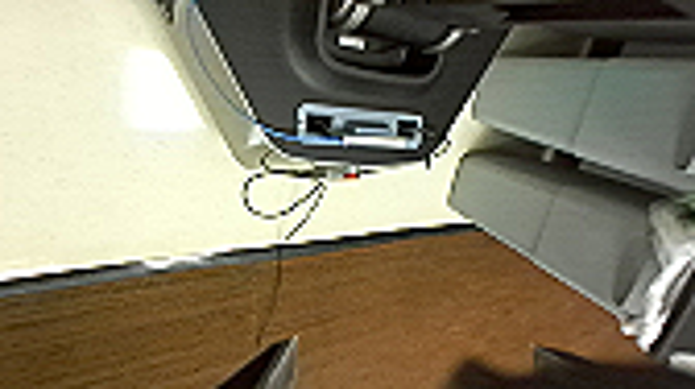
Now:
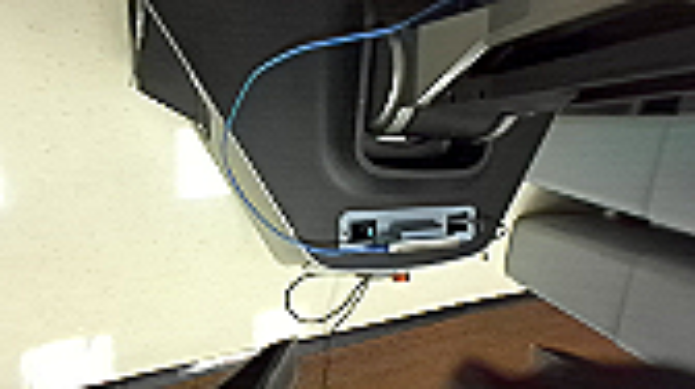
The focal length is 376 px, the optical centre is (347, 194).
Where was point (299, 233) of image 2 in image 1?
[259, 116]
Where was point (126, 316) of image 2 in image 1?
[81, 210]
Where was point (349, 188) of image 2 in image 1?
[309, 81]
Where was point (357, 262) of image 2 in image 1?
[313, 152]
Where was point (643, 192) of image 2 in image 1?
[571, 128]
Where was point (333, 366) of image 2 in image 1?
[285, 275]
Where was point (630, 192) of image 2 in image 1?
[561, 128]
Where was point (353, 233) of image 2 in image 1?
[310, 125]
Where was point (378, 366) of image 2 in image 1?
[326, 277]
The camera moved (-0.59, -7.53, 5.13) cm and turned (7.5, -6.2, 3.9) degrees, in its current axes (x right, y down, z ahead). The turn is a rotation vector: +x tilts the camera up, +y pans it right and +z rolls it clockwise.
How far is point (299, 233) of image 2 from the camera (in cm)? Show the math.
Same point in image 1: (259, 116)
Lens distortion: small
Without the rotation = (259, 116) rotated by (-7.5, 6.2, -3.9) degrees = (299, 172)
Shift in y = 172 - 233 = -61 px
Pixels from centre = 172 - 194 = -22 px
Depth = (focal length * move down - pixels from centre * move ahead) / shift = (376 * (-7.53) - (-22) * 5.13) / (-61) = (-2831.28 - (-112.86)) / (-61) = -2718.42 / (-61) = 44.6 cm
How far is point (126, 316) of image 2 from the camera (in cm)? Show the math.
Same point in image 1: (81, 210)
Lens distortion: small
Without the rotation = (81, 210) rotated by (-7.5, 6.2, -3.9) degrees = (137, 273)
Shift in y = 273 - 316 = -43 px
Pixels from centre = 273 - 194 = 79 px
Depth = (focal length * move down - pixels from centre * move ahead) / shift = (376 * (-7.53) - 79 * 5.13) / (-43) = (-2831.28 - 405.27) / (-43) = -3236.55 / (-43) = 75.3 cm
